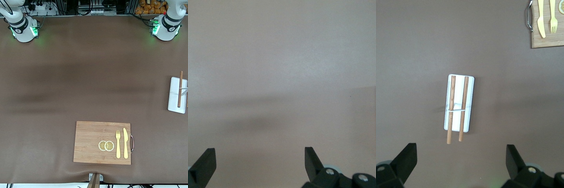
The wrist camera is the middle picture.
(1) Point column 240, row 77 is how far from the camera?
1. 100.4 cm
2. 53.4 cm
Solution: 2
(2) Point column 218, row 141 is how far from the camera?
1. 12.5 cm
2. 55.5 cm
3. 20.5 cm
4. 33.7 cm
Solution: 2
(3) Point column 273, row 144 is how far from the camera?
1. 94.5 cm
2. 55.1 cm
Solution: 2
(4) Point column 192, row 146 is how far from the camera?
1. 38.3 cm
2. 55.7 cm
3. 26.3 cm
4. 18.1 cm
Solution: 2
